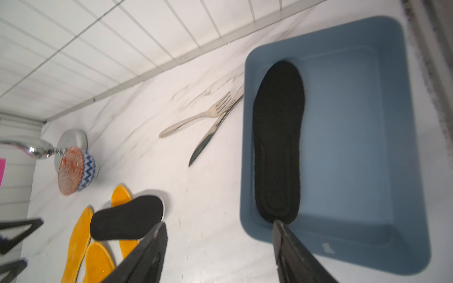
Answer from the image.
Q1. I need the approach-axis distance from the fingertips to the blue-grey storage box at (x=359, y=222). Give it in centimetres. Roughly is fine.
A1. 8 centimetres.

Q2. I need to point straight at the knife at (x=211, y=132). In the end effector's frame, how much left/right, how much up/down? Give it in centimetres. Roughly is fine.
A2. Left by 2 centimetres; down by 4 centimetres.

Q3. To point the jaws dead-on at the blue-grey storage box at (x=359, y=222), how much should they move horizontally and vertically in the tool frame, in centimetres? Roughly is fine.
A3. Right by 18 centimetres; down by 9 centimetres.

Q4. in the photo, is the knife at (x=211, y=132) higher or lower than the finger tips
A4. Higher.

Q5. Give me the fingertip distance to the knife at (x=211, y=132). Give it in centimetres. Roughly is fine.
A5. 23 centimetres.

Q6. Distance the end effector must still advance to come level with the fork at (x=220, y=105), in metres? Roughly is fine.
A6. 0.25 metres.

